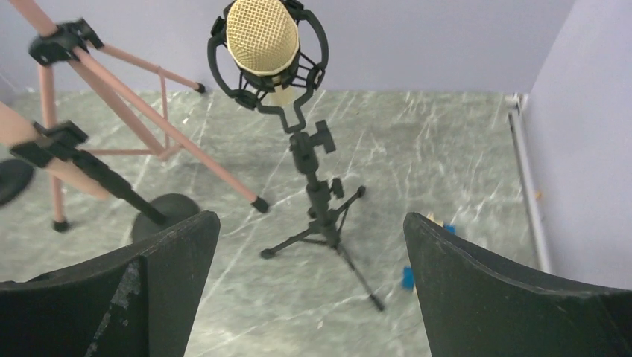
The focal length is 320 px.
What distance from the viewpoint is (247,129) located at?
0.61 metres

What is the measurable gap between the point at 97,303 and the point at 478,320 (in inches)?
3.47

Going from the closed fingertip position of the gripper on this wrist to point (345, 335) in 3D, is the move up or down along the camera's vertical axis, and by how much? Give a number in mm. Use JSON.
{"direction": "down", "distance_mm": 176}

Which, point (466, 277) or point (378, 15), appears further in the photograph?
point (378, 15)

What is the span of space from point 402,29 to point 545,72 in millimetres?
236

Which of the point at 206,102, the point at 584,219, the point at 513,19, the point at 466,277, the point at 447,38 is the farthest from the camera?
the point at 206,102

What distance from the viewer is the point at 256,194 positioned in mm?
493

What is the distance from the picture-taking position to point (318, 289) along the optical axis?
42.9cm

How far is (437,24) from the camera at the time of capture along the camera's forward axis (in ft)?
1.62

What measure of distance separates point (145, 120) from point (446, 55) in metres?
0.60

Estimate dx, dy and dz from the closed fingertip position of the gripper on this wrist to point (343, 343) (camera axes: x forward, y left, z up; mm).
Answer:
(239, -32, -182)

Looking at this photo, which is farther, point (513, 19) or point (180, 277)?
point (513, 19)

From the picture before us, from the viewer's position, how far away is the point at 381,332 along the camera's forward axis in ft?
1.27

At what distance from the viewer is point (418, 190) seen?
48.8 centimetres

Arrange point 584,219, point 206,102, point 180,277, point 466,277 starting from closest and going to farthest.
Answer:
1. point 466,277
2. point 180,277
3. point 584,219
4. point 206,102

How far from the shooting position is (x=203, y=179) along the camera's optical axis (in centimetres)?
56.2

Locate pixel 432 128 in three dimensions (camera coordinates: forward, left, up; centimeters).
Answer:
(55.0, -18.9, 8.3)

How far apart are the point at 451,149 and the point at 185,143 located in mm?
402

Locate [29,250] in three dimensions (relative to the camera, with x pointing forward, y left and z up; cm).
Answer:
(53.5, 48.9, -12.3)

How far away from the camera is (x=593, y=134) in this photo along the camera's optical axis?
14.58 inches

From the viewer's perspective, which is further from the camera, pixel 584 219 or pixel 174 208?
pixel 174 208

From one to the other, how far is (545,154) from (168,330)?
1.807 feet

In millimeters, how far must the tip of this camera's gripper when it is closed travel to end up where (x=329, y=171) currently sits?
384

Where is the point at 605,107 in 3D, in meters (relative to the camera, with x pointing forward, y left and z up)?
(0.352, -0.312, 0.077)

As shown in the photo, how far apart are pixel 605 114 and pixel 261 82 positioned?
372mm

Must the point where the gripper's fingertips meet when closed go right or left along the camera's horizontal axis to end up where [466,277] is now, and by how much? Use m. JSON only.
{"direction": "right", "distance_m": 0.044}

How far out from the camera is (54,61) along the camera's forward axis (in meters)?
0.37
